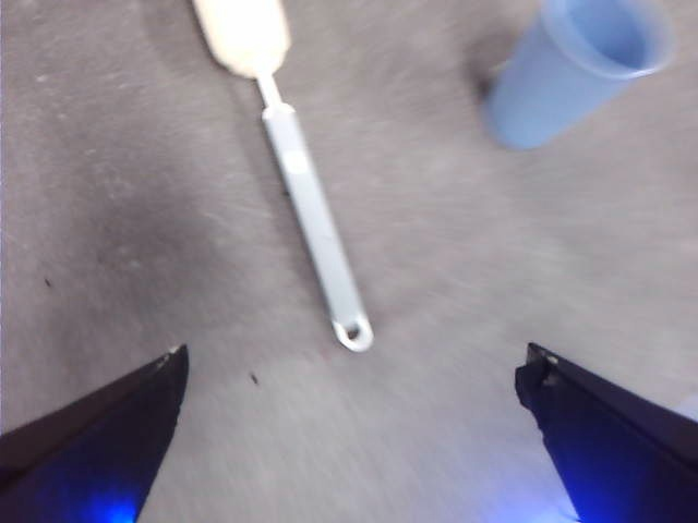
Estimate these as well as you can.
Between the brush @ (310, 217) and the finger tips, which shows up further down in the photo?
the finger tips
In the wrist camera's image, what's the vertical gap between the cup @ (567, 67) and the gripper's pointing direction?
up 7.7 centimeters
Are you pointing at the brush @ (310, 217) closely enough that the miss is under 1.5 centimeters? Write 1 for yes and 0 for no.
0
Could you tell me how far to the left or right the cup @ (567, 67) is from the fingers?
right 12.6 centimeters
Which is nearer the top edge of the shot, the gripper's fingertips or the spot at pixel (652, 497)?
the gripper's fingertips
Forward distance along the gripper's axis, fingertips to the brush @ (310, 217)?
roughly 18.9 centimeters
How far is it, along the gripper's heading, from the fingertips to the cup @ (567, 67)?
roughly 20.4 centimeters
